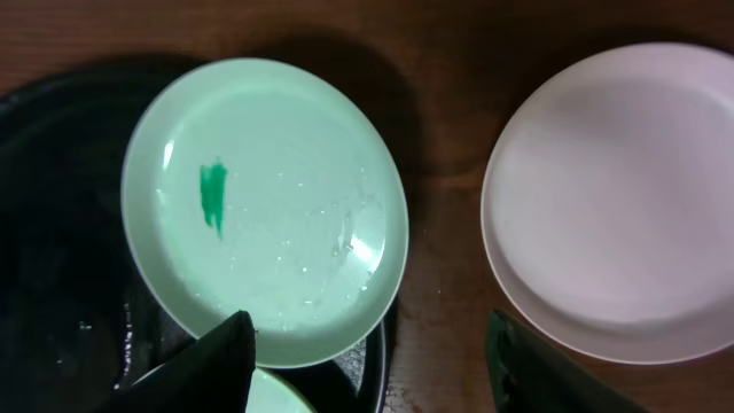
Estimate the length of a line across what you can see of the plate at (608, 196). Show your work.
Actual size ≈ 18.5 cm
Opposite edges: (607, 52), (607, 358)
Size in the image = 358 - 52 = 306 px
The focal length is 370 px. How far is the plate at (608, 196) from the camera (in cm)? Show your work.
Depth = focal length * actual size / size in the image = 370 * 18.5 / 306 = 22.4 cm
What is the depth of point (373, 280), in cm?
23.6
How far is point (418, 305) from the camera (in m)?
0.248
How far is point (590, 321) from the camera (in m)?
0.233
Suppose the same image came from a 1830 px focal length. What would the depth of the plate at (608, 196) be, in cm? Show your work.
Depth = focal length * actual size / size in the image = 1830 * 18.5 / 306 = 110.6 cm
